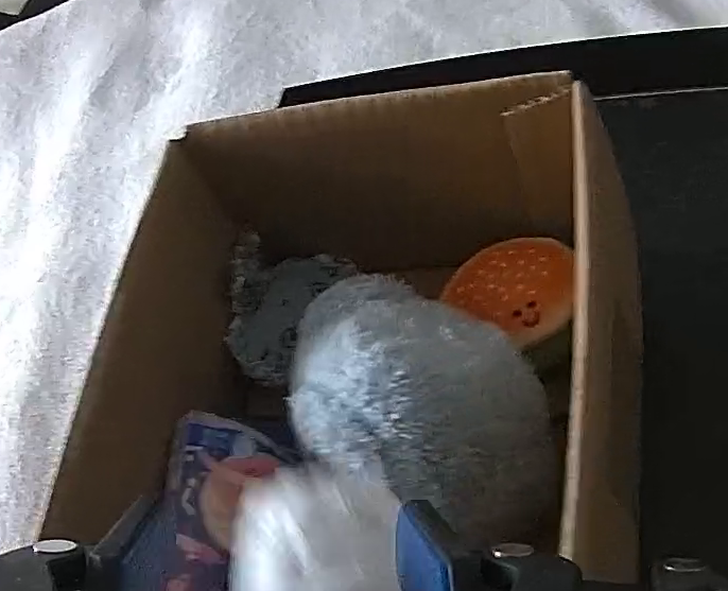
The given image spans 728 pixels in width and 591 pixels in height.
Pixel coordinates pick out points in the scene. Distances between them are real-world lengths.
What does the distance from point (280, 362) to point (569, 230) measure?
11.2 cm

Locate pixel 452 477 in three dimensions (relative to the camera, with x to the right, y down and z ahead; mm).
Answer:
(23, 46, 196)

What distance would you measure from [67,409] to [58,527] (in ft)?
0.513

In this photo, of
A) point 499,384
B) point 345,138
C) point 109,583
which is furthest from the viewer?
point 345,138

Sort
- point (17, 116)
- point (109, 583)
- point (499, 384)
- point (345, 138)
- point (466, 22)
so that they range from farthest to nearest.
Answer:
point (17, 116) → point (466, 22) → point (345, 138) → point (499, 384) → point (109, 583)

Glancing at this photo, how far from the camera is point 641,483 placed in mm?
239

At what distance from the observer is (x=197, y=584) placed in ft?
0.723

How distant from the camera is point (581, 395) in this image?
16.9 cm

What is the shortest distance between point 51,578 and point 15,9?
5.561 feet

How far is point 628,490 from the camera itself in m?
0.208

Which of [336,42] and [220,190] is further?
[336,42]

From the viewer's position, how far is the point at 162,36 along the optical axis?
1.617 ft

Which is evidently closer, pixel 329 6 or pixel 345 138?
pixel 345 138

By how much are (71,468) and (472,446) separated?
4.34 inches

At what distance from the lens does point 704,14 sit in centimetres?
34.5

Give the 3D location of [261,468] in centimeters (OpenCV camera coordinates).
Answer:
(-3.1, 5.4, 24.1)

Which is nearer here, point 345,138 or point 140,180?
point 345,138

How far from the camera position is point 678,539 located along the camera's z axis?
22.5cm

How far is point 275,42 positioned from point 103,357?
278 mm

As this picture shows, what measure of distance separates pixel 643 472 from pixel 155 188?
0.605 feet

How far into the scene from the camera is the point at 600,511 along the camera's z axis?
0.173 metres

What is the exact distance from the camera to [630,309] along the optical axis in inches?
9.02

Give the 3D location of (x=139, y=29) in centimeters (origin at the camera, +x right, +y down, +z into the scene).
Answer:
(-15.2, -18.6, 51.0)
